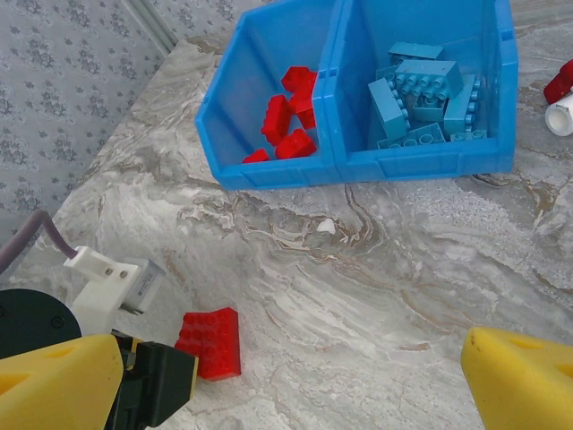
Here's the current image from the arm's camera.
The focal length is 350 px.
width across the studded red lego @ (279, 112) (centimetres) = 3
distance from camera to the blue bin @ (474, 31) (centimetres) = 42
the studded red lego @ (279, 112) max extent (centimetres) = 7
